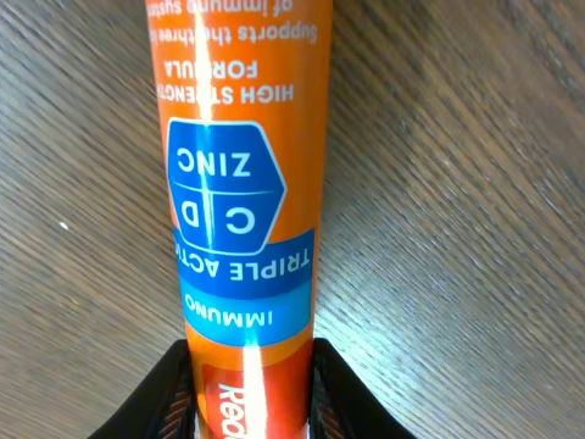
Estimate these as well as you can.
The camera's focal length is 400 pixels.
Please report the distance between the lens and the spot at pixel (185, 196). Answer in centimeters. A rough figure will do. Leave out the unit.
6
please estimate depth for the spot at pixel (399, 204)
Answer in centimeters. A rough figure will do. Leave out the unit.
9
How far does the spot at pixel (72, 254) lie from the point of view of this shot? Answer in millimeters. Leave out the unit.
93
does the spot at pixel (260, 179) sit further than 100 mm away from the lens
no
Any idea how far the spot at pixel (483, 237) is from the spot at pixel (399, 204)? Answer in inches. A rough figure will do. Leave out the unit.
1
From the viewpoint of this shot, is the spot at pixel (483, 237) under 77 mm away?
no
